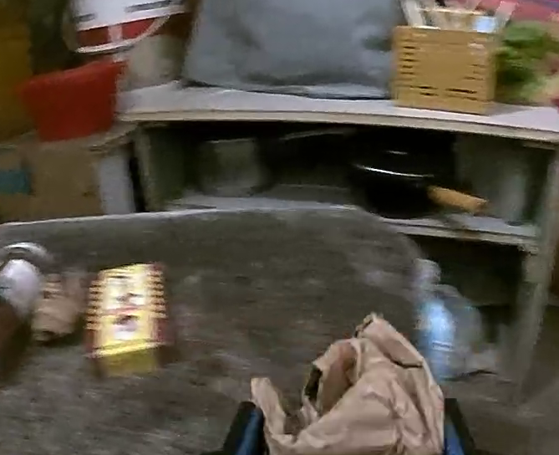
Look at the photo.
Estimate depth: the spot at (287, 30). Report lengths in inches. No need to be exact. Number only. 34
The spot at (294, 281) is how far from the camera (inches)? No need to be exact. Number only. 17
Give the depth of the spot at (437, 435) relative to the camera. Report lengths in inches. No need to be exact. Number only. 4
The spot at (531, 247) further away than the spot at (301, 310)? yes
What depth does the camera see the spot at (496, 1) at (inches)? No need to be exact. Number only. 38
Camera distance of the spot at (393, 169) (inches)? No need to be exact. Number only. 33
